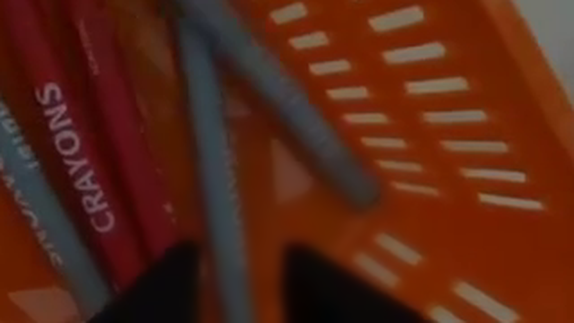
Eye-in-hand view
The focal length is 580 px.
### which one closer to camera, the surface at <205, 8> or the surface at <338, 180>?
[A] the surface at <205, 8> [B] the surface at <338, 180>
A

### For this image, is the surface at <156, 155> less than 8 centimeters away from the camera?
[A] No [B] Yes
A

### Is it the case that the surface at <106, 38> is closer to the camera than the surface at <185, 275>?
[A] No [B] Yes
A

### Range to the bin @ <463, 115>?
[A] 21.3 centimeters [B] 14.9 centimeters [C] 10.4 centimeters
C

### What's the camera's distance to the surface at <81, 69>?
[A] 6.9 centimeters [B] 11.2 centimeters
B

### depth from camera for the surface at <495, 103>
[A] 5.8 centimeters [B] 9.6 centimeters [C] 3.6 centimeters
B

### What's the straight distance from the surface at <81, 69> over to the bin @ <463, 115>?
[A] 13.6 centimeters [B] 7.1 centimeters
B

